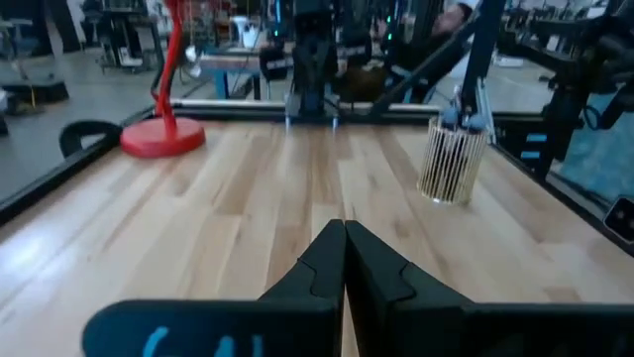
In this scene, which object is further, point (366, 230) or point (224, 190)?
point (224, 190)

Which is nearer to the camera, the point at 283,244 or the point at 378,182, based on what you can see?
the point at 283,244

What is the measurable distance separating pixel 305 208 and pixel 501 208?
0.271m

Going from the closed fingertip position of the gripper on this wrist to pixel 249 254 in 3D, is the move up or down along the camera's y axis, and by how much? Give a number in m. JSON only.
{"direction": "down", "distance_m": 0.059}

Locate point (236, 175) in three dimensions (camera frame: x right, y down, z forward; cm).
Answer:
(-13.1, -1.1, 50.6)

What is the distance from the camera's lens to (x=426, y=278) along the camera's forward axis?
6.7 cm

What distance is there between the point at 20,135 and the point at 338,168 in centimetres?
336.6

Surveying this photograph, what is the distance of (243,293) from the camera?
29.9cm

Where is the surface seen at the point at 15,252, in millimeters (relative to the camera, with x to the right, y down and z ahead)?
(-321, 74, 336)

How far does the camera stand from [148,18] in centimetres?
413.4

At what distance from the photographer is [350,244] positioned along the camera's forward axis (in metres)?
0.087

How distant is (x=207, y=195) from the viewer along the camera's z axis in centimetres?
44.8

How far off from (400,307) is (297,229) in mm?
334

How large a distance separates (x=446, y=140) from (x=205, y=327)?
42.7 centimetres

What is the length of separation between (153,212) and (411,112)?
61.5 centimetres

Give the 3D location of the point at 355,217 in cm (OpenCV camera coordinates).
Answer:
(4.6, 4.6, 41.4)

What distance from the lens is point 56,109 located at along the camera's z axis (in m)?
3.253

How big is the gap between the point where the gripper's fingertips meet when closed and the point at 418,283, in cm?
4.6

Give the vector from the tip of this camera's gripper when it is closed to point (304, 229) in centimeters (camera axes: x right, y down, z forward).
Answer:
(-2.8, 3.8, 27.8)

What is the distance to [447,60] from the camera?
68.6 cm

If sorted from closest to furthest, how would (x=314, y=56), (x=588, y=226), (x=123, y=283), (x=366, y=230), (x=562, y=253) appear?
(x=366, y=230)
(x=123, y=283)
(x=562, y=253)
(x=588, y=226)
(x=314, y=56)

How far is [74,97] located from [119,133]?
12.813ft

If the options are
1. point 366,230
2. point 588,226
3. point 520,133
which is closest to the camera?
point 366,230

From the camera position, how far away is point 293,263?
0.336 m

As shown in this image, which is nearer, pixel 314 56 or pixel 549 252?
pixel 549 252

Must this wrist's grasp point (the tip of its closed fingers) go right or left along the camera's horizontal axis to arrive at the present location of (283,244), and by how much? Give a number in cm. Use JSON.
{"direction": "left", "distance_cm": 5.0}

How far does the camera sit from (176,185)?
0.470m
